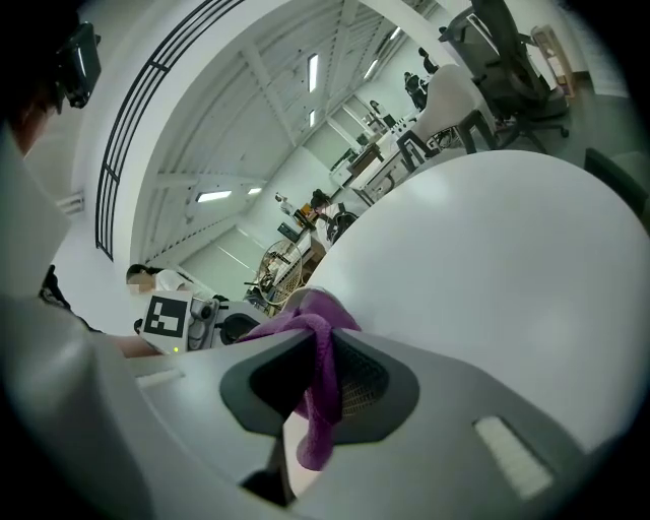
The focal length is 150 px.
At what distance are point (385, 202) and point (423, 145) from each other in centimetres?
77.2

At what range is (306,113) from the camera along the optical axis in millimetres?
3863

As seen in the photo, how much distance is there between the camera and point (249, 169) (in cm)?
406.5

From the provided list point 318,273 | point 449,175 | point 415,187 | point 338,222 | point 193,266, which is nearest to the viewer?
point 449,175

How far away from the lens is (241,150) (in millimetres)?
2983

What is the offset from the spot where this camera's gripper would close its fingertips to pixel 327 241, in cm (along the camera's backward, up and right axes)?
(-117.0, 15.5, 3.3)

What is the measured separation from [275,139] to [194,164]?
2922 mm

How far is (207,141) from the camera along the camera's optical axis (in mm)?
1830

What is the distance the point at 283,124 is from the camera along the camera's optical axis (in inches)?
131.07

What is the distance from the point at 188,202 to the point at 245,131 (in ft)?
6.210

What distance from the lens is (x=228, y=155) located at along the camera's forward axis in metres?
2.693

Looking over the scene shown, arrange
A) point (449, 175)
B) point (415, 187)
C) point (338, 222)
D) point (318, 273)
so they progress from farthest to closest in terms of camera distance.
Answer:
point (338, 222)
point (318, 273)
point (415, 187)
point (449, 175)

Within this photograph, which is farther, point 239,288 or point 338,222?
point 239,288

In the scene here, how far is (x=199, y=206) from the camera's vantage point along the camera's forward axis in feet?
9.866

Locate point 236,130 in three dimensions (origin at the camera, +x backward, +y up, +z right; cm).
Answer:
(-224.2, 235.2, -168.5)

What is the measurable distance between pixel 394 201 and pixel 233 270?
4.956m

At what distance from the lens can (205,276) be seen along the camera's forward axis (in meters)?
3.348

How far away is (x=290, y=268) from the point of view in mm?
1589

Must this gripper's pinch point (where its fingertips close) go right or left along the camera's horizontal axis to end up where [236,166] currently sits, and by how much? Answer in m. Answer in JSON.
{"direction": "left", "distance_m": 2.250}

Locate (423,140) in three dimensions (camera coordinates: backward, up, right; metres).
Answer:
(-0.676, 0.646, 0.564)

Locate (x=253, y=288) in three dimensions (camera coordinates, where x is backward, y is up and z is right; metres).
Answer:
(-4.243, -1.046, -2.086)

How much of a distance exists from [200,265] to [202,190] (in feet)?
6.366

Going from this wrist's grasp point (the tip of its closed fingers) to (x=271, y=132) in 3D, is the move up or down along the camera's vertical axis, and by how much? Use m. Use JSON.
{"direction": "up", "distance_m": 3.357}

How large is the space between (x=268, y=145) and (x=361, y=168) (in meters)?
2.949

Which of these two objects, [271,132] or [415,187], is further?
[271,132]

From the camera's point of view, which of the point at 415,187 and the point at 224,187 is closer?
the point at 415,187

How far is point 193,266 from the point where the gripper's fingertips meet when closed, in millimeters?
4555
